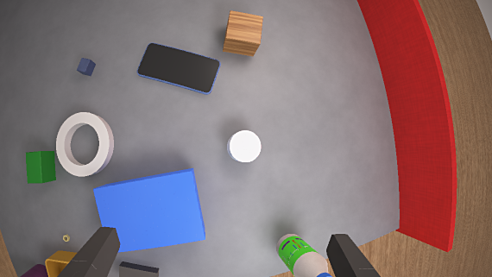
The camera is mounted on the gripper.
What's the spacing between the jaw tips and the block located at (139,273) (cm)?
About 40.0 centimeters.
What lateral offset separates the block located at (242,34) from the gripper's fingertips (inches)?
Right: 1.0 inches.
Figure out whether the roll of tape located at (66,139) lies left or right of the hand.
Left.
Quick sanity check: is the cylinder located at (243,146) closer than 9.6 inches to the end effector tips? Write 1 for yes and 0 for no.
0
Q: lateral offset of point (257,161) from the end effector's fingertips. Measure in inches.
Right: 2.1 inches.
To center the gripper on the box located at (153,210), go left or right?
Left.
